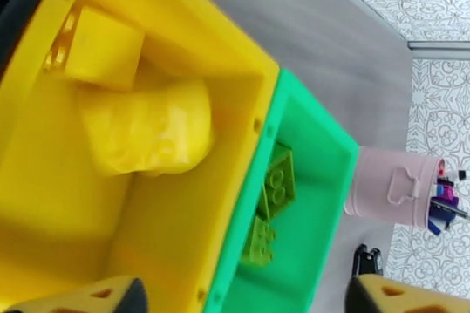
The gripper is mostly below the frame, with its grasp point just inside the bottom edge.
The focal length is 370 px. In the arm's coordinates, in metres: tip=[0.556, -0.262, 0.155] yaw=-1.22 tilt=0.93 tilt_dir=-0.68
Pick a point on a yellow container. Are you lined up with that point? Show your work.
Yellow container: pixel (43, 225)
Where the gripper would land if lowered straight down: (53, 203)
Gap right in the image ≈ -0.008 m
Gap up in the image ≈ -0.012 m
Image right, in the arm's axes = (cos(yaw), sin(yaw)) = (cos(-1.22), sin(-1.22)) = (0.344, -0.939)
Image up, in the arm's axes = (-sin(yaw), cos(yaw)) = (0.939, 0.344)
Move = gap right × image right + gap up × image up = -0.008 × (0.344, -0.939) + (-0.012) × (0.939, 0.344) = (-0.014, 0.003) m
New position = tip + move = (0.556, -0.262) + (-0.014, 0.003) = (0.542, -0.259) m
Length of the move = √((-0.014)² + 0.003²) = 0.014 m
Lined up (within 0.02 m)? 0.014 < 0.02, so yes
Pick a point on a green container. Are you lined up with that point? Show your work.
Green container: pixel (250, 301)
Where the gripper would land if lowered straight down: (53, 203)
Gap right in the image ≈ 0.135 m
Gap up in the image ≈ -0.100 m
Image right, in the arm's axes = (cos(yaw), sin(yaw)) = (cos(-1.22), sin(-1.22)) = (0.344, -0.939)
Image up, in the arm's axes = (-sin(yaw), cos(yaw)) = (0.939, 0.344)
Move = gap right × image right + gap up × image up = 0.135 × (0.344, -0.939) + (-0.100) × (0.939, 0.344) = (-0.047, -0.161) m
New position = tip + move = (0.556, -0.262) + (-0.047, -0.161) = (0.509, -0.423) m
Length of the move = √((-0.047)² + (-0.161)²) = 0.168 m
Lined up (within 0.02 m)? 0.168 ≥ 0.02, so no
